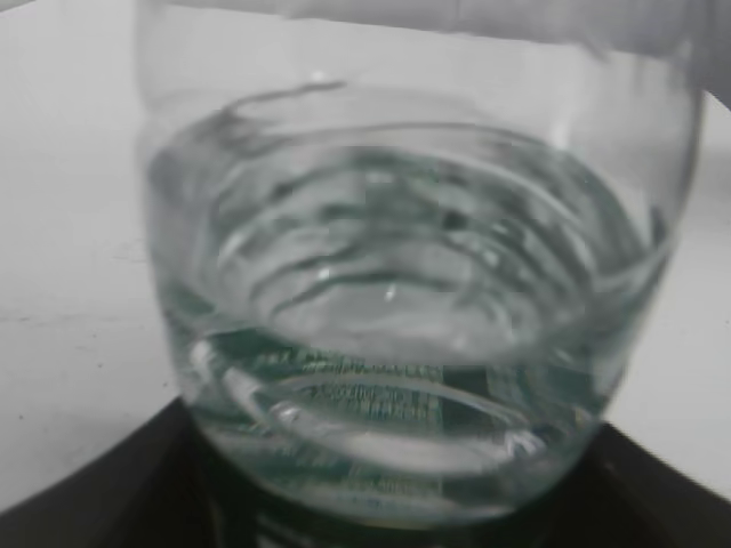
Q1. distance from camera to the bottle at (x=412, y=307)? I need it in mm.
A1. ~195 millimetres

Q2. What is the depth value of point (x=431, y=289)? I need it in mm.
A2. ~204 millimetres

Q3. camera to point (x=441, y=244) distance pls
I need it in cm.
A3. ~23 centimetres

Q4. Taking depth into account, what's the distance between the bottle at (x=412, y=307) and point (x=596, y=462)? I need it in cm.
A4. ~12 centimetres

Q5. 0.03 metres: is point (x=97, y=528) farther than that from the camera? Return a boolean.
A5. true

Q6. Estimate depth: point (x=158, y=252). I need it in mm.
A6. ~214 millimetres

